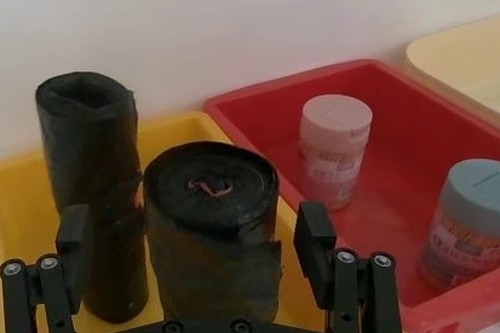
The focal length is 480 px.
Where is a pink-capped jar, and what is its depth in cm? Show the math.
Pixel: (335, 121)
Endpoints: (300, 146), (362, 156)
Size in the image = sqrt((362 - 300)^2 + (156 - 146)^2) = 63 px
True size: about 4.7 cm
Distance = focal length * true size / size in the image = 480 * 4.7 / 63 = 35.8 cm
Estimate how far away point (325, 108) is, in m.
0.369
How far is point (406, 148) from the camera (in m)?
0.434
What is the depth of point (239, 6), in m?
0.373
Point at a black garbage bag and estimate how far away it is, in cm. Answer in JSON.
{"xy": [86, 109], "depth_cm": 20.6}
